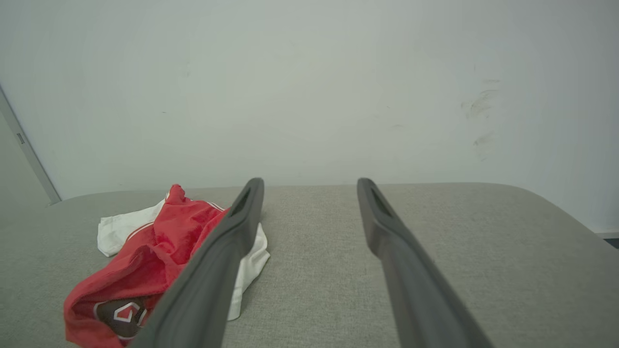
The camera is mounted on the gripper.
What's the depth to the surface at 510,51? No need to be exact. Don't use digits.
twenty inches
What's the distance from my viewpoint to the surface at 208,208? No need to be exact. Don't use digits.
fifteen inches
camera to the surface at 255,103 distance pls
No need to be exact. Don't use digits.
twenty-five inches
